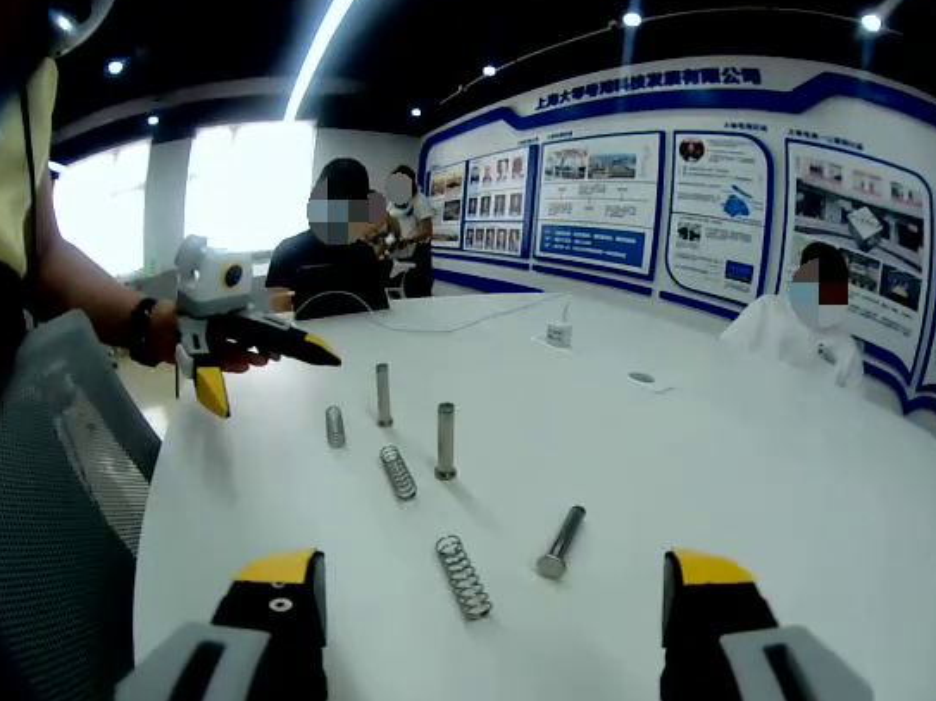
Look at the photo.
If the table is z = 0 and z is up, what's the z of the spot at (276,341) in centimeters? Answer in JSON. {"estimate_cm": 7.1}
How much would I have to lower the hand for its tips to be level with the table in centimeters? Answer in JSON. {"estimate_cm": 6.3}
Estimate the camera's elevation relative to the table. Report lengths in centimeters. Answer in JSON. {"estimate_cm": 16.7}
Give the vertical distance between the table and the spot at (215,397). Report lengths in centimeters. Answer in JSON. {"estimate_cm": 6.6}
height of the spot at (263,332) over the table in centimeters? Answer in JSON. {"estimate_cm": 8.2}
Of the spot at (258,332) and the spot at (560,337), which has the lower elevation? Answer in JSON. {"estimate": "spot at (560,337)"}
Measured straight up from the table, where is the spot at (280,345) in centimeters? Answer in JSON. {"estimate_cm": 6.6}
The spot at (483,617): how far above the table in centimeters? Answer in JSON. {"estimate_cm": 0.0}
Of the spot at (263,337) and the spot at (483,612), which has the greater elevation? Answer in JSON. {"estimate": "spot at (263,337)"}
